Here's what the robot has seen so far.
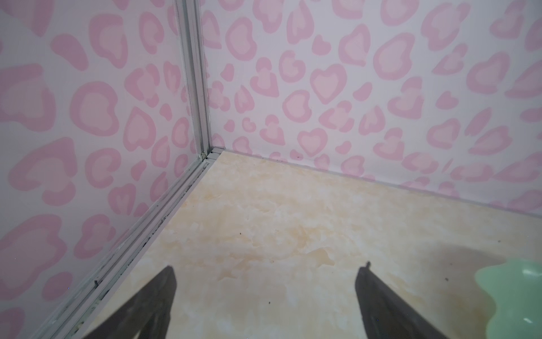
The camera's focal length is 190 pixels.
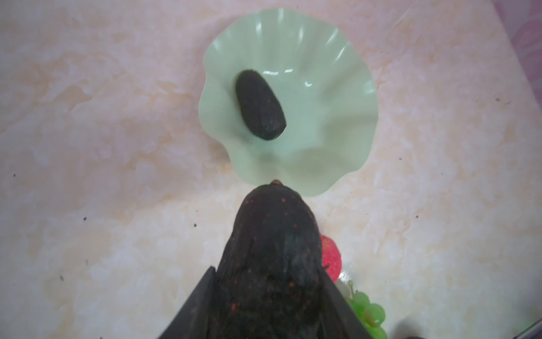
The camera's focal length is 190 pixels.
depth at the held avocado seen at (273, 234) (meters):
0.08
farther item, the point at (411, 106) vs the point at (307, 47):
point at (411, 106)
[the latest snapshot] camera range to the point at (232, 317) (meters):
0.07
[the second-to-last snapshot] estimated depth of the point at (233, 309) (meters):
0.24
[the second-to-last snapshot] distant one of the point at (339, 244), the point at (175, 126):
point at (175, 126)
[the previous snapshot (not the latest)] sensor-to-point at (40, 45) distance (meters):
0.21
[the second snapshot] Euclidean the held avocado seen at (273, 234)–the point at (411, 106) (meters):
0.39
